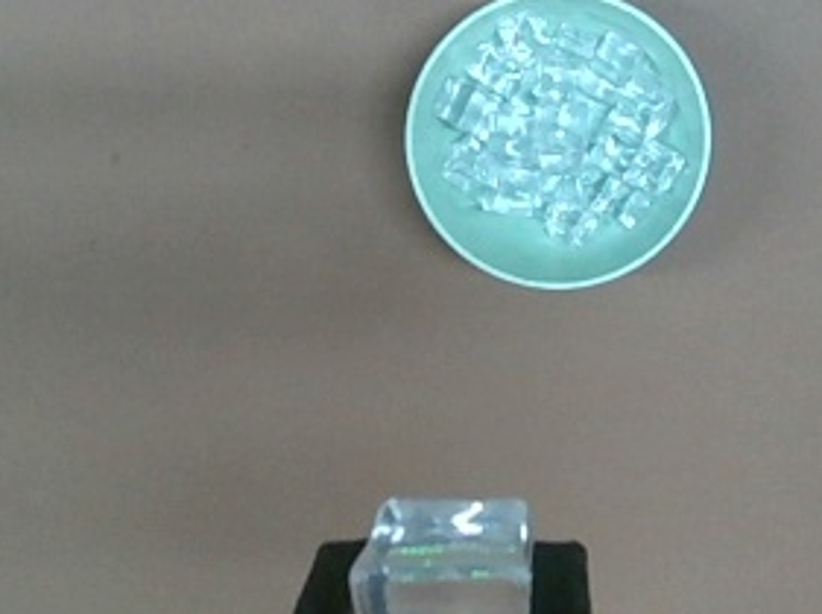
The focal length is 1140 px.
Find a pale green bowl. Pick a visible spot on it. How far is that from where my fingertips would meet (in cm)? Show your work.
Where the fingertips would meet: at (449, 603), depth: about 16.4 cm
Pale green bowl: at (507, 247), depth: about 52.4 cm
Forward = object depth - fingertip depth = 52.4 - 16.4 = 36.0 cm
Right of the fingertips: about 0.3 cm
Down from the fingertips: about -3.4 cm
Total distance = sqrt(forward^2 + right^2 + down^2) = sqrt(36.0^2 + 0.3^2 + (-3.4)^2) = 36.2 cm
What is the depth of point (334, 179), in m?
0.554
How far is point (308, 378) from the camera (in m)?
0.577
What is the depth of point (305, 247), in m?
0.562
